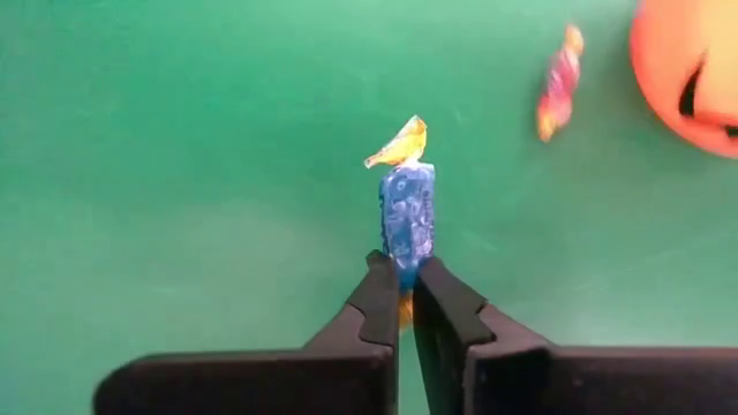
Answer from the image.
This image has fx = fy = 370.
<question>Given the blue-wrapped candy at pixel (406,213) and the reddish candy at pixel (558,84), return the one closer to the camera.</question>
<answer>The blue-wrapped candy</answer>
<question>how wide would u say the reddish candy at pixel (558,84) is</question>
<answer>1.6 cm</answer>
<question>In three-dimensional space, how far apart are the blue-wrapped candy at pixel (406,213) and the reddish candy at pixel (558,84)?</question>
<answer>13.6 cm</answer>
